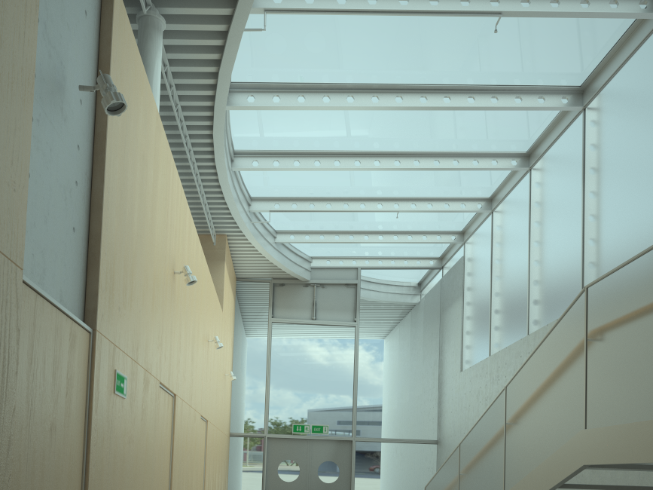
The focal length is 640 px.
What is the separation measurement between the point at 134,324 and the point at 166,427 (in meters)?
1.81

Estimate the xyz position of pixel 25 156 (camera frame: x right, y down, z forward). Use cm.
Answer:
(-119, -33, 273)

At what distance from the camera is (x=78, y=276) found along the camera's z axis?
140 inches

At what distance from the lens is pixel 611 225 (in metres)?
7.69

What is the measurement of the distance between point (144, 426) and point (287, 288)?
10.2 m

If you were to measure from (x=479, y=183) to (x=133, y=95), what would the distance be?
7840mm

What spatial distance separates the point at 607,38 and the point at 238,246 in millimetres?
7126

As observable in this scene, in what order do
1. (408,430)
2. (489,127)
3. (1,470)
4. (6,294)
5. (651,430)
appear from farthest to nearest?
(408,430), (489,127), (651,430), (6,294), (1,470)

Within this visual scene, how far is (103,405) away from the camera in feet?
12.1

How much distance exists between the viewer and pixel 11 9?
270 centimetres

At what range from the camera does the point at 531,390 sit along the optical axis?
5284 mm

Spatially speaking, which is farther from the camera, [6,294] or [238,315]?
[238,315]

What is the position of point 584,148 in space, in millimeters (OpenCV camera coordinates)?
(3222, -1139, 8747)

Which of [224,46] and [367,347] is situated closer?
[224,46]

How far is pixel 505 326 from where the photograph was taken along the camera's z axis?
35.0 feet

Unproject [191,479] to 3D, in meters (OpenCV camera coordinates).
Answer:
(-1.67, 2.80, 7.44)

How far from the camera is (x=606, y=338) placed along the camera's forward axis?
4201 mm

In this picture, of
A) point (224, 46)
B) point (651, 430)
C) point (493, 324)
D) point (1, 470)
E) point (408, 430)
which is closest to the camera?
point (1, 470)

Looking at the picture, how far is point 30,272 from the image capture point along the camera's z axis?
2886 millimetres

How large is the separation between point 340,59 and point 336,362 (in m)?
7.75

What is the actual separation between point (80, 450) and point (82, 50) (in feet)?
6.96

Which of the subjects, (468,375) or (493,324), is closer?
(493,324)

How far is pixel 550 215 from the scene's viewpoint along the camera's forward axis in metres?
9.47
